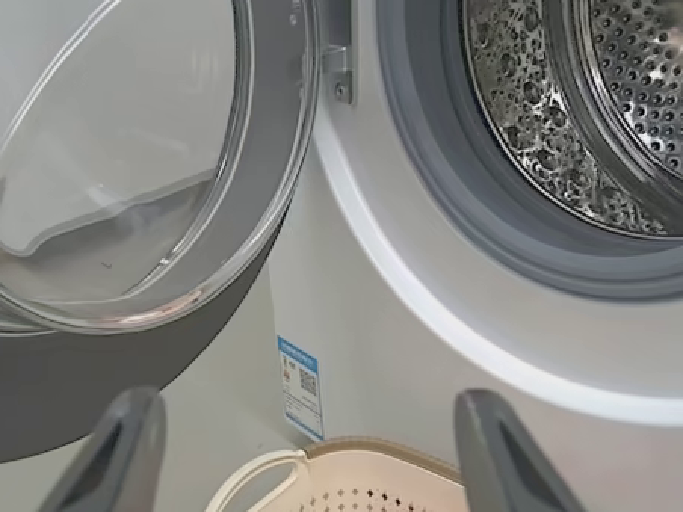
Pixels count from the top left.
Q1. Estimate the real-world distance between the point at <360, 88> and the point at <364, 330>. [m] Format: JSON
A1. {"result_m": 0.197}

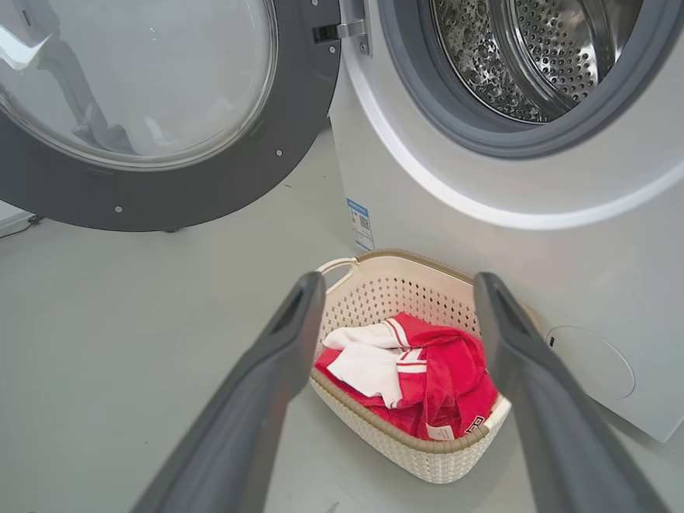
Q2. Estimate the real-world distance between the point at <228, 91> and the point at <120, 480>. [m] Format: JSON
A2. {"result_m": 0.502}

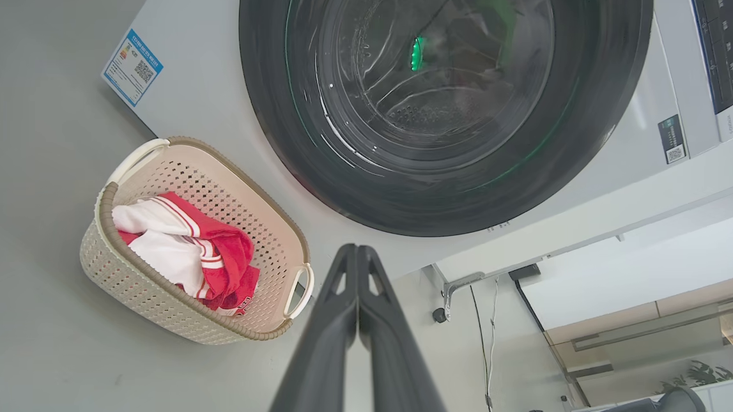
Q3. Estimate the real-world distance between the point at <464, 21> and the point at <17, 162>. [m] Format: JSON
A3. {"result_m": 0.551}

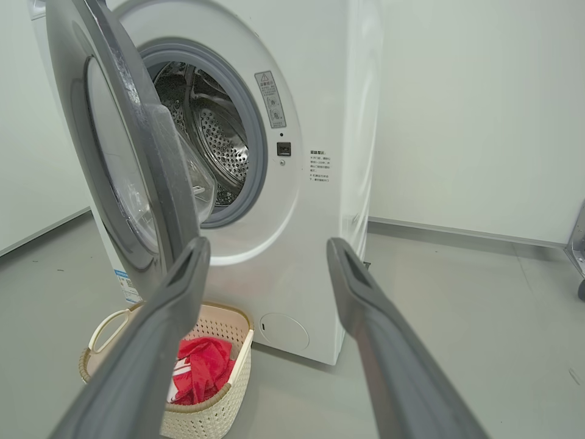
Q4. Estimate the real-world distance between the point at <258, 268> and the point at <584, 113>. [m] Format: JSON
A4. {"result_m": 0.845}

